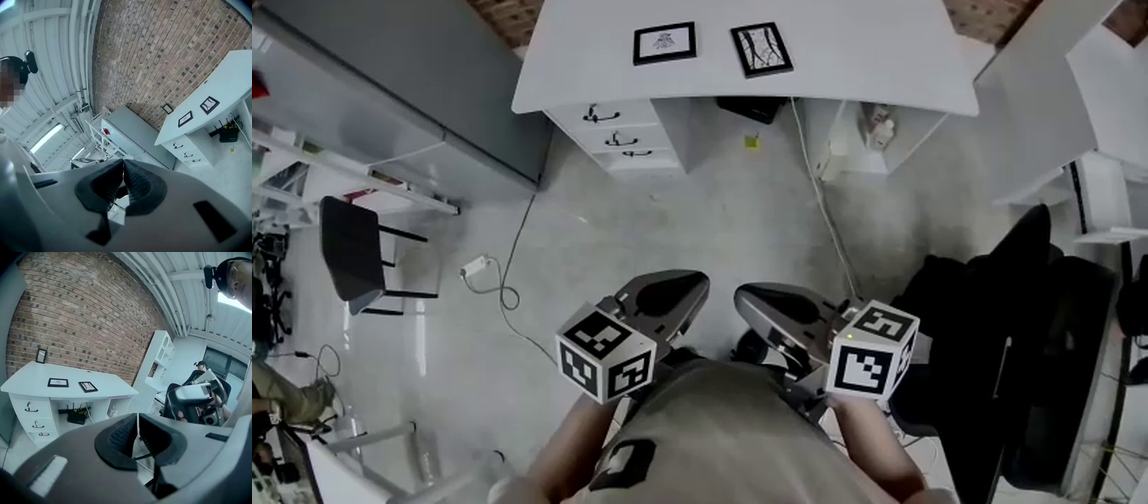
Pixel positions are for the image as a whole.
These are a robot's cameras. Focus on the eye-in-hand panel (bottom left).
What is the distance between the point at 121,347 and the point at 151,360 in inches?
25.54

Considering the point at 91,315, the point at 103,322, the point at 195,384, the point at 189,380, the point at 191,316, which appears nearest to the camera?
the point at 195,384

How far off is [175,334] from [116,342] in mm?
2313

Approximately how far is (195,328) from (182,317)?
106.0 centimetres

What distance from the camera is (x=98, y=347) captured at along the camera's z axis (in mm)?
983

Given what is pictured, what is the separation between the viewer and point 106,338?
3.229 ft

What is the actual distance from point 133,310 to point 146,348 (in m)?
0.83

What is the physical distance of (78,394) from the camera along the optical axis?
1.574ft

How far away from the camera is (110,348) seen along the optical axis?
1.09 m

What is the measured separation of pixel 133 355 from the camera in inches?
56.12

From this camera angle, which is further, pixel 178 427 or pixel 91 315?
pixel 91 315

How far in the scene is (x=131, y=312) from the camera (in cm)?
98.4

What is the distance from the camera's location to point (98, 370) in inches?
44.72

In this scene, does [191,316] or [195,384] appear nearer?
[195,384]

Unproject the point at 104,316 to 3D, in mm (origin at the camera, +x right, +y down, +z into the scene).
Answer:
(-304, -818, 823)

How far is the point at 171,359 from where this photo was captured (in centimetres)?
191.5

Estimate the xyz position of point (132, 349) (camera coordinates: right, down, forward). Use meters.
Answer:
(0.117, -0.545, 1.348)
